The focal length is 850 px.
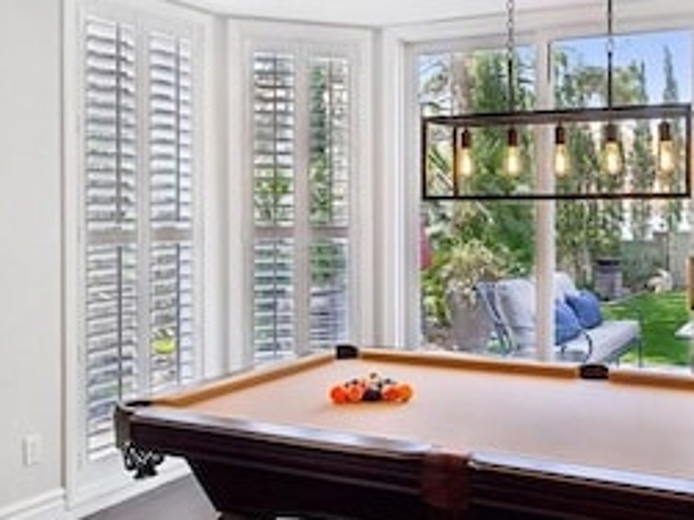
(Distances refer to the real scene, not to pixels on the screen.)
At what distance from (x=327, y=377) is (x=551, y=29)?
8.01 ft

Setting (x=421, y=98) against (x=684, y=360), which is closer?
(x=684, y=360)

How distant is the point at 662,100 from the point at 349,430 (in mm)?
2751

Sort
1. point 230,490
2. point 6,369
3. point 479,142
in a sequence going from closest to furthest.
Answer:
point 230,490
point 6,369
point 479,142

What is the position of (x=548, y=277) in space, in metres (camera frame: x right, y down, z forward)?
(1.16, 0.10, 4.78)

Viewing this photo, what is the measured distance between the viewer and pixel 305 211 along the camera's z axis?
505 cm

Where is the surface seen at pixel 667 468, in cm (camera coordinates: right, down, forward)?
(81, 52, 209)

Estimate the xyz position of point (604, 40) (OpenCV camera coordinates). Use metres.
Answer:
(1.42, -1.21, 4.50)

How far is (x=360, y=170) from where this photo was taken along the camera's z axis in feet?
16.9

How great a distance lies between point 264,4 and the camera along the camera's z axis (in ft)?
15.1

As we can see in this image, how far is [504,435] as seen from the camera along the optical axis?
8.02 ft

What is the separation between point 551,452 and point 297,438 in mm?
689

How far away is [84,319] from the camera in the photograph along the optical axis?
14.0 ft

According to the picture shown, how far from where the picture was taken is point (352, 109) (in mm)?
5129

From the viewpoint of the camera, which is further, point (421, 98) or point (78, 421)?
point (421, 98)

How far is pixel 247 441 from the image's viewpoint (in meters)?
2.47

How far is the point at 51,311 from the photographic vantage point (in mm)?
4129

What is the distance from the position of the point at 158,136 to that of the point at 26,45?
2.72ft

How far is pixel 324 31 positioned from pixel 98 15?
4.39ft

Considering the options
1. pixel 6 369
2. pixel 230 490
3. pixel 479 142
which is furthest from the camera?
pixel 479 142

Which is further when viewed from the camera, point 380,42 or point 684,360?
point 380,42

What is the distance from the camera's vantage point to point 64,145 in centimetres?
411

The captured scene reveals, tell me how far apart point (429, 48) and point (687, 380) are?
9.36ft
